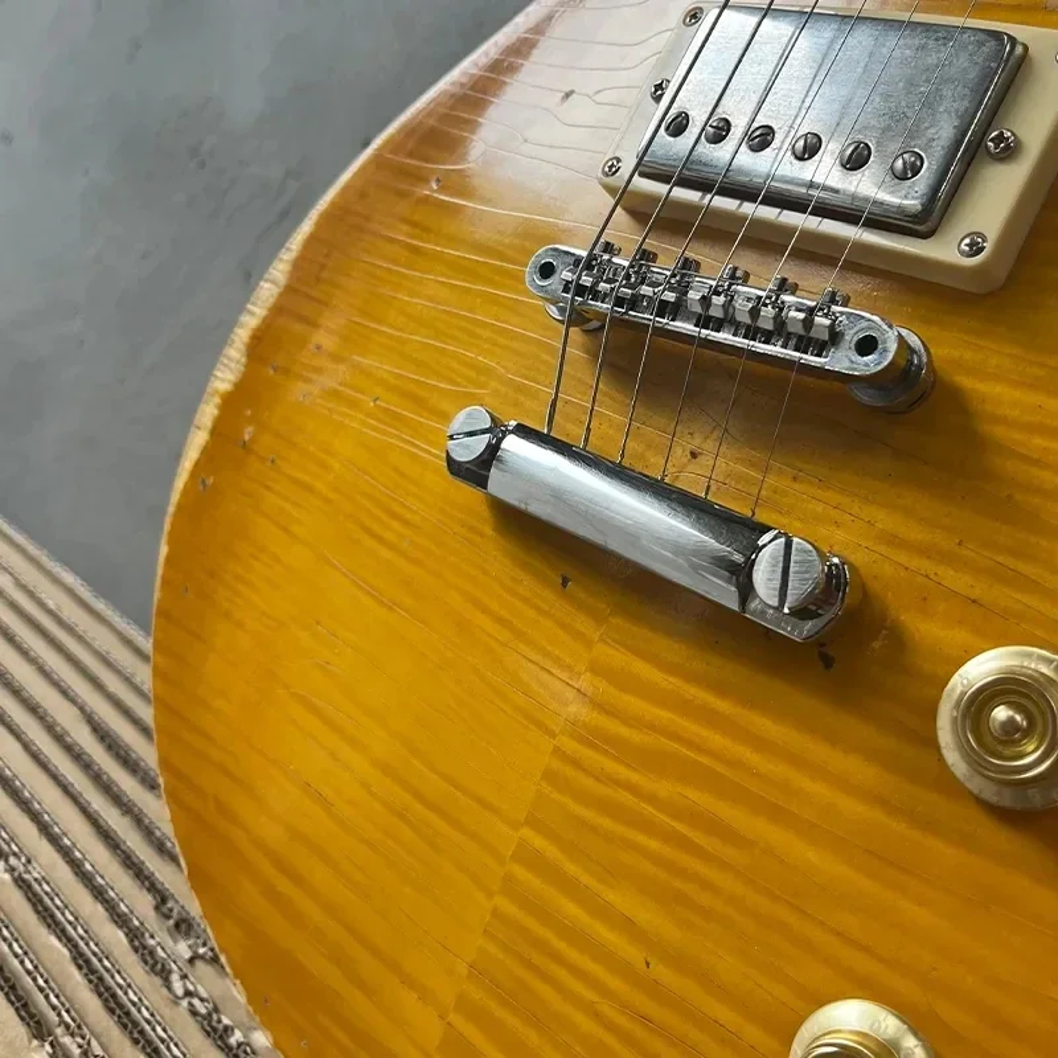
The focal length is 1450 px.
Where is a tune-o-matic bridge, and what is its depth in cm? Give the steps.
Pixel: (739, 318)
Edges: (529, 262), (930, 369)
Span in pixels = √((930 - 529)² + (369 - 262)²) = 415 px
Real span ≈ 8.8 cm
Depth = focal length × real span / span in pixels = 1450 × 8.8 / 415 = 30.7 cm
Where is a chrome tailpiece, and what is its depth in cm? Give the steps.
Pixel: (653, 525)
Edges: (451, 434), (844, 609)
Span in pixels = √((844 - 451)² + (609 - 434)²) = 430 px
Real span ≈ 9.0 cm
Depth = focal length × real span / span in pixels = 1450 × 9.0 / 430 = 30.3 cm
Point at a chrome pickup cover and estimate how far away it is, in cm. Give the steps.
Pixel: (837, 113)
Edges: (652, 123), (999, 105)
Span in pixels = √((999 - 652)² + (123 - 105)²) = 347 px
Real span ≈ 7.4 cm
Depth = focal length × real span / span in pixels = 1450 × 7.4 / 347 = 30.9 cm
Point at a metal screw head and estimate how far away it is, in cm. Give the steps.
Pixel: (788, 573)
Edges: (783, 611), (794, 537)
Span in pixels = √((794 - 783)² + (611 - 537)²) = 75 px
Real span ≈ 1.5 cm
Depth = focal length × real span / span in pixels = 1450 × 1.5 / 75 = 29.0 cm
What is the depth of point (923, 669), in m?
0.284
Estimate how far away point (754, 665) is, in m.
0.300
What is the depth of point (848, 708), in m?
0.289
